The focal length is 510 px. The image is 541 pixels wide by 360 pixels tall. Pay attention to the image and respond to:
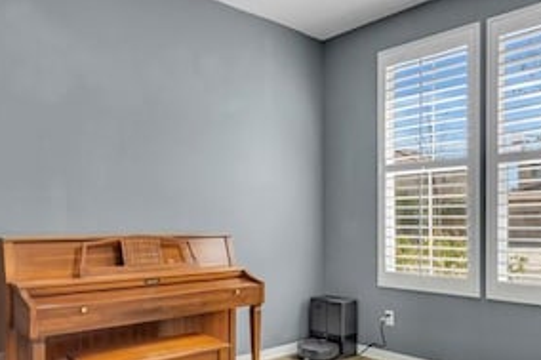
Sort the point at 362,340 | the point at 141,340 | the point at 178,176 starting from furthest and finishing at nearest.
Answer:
the point at 362,340 → the point at 178,176 → the point at 141,340

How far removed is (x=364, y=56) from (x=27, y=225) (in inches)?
113

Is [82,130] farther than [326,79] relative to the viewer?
No

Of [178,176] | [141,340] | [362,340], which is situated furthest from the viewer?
[362,340]

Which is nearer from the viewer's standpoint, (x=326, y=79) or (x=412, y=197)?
(x=412, y=197)

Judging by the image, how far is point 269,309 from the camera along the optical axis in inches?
154

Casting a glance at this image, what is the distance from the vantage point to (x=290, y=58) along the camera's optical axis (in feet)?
14.1

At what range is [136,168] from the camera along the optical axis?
10.5ft

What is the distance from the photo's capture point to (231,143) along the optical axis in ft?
12.5

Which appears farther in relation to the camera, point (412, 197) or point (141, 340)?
point (412, 197)

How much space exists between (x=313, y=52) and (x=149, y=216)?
2.16 metres

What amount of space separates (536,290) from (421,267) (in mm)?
785

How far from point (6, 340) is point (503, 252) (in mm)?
2923

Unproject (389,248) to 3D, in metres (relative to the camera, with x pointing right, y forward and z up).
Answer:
(0.91, 3.95, -0.54)

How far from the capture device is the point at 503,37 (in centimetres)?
339

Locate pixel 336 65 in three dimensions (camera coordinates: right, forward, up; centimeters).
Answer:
(55, 449, 96)

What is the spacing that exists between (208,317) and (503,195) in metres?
2.05

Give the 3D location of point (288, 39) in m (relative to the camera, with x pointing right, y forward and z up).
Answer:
(0.14, 4.31, 1.14)

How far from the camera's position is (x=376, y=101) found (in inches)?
164

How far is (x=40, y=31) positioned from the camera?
2844mm

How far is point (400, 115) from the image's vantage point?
3978mm

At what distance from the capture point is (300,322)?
4.16m

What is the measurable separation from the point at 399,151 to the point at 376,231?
0.64 metres
